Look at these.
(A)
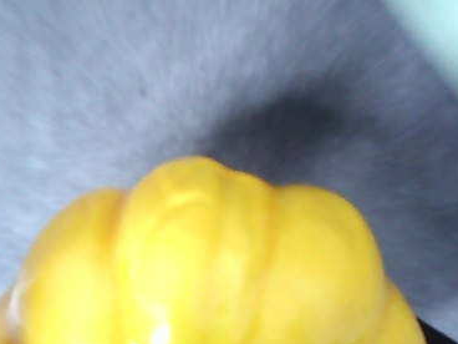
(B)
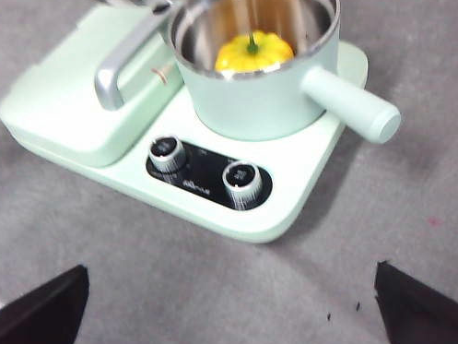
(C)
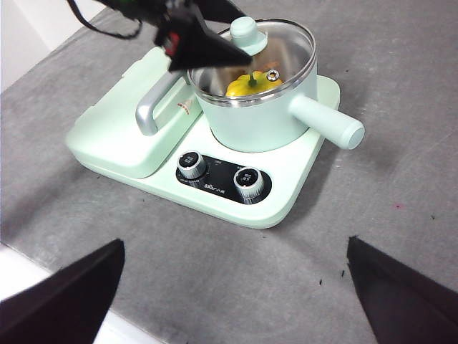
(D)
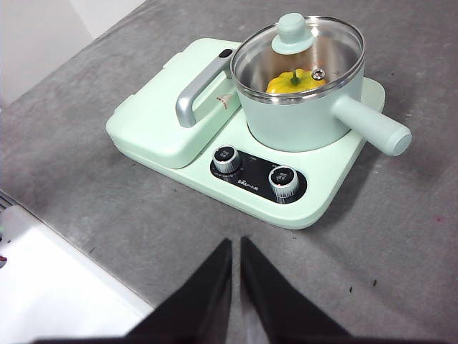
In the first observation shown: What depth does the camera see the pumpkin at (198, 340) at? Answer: Looks like 72 mm.
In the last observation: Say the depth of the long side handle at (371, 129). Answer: 323 mm or so.
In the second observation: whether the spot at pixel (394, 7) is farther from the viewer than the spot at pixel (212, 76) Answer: Yep
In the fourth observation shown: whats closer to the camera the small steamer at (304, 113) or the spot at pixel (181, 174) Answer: The small steamer at (304, 113) is the nearer one.
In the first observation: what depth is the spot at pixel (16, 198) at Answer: The spot at pixel (16, 198) sits about 164 mm away.
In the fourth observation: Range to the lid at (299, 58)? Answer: Somewhere near 379 mm.
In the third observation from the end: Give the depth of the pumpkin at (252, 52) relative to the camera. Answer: Maybe 398 mm.
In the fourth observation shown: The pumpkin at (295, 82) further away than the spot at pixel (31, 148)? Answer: Nope
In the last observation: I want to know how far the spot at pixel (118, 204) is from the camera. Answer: Roughly 505 mm.
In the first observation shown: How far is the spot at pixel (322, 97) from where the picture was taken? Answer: Depth: 153 mm.
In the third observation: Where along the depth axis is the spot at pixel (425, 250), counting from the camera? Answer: That's 348 mm.
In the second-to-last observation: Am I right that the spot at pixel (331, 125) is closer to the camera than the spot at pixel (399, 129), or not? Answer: Yep
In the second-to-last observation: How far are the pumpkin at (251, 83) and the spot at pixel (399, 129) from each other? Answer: Looks like 218 mm.
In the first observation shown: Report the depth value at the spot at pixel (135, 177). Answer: Looks like 161 mm.
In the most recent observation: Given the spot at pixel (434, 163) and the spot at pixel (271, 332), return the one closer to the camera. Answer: Closer: the spot at pixel (271, 332)
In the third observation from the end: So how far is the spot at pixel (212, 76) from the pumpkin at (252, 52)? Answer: The distance is about 71 mm.
